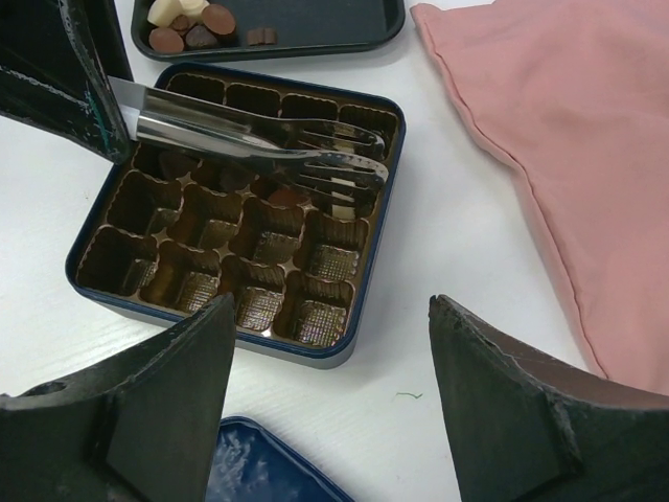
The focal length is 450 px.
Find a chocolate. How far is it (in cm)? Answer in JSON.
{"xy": [166, 42], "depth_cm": 39.2}
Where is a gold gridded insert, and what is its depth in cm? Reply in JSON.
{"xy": [188, 230], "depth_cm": 31.7}
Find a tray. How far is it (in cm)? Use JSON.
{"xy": [351, 25], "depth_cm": 41.5}
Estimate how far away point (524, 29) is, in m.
0.365
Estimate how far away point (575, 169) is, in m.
0.335
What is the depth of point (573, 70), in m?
0.355
